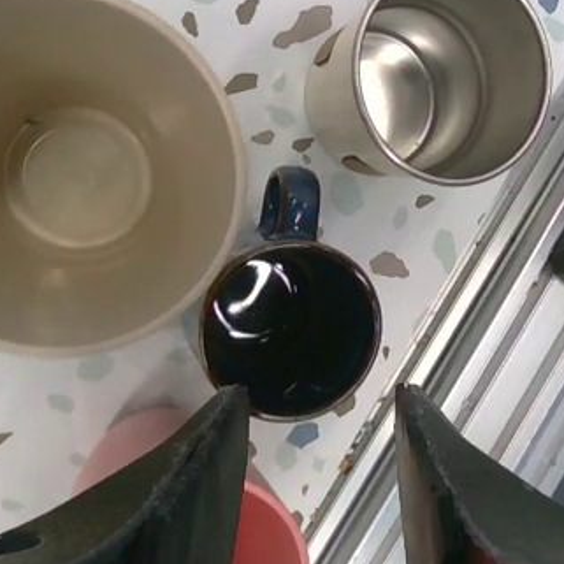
Input: In the camera image, is the tan cup at x=37, y=164 up or down from the black mug at x=292, y=331?
Output: up
Input: Horizontally, is the gripper on the left of the black mug at x=292, y=331? Return a boolean.
Output: false
Input: With the black mug at x=292, y=331 as reference, answer right or left: where is the tan cup at x=37, y=164 in the image?
Output: left
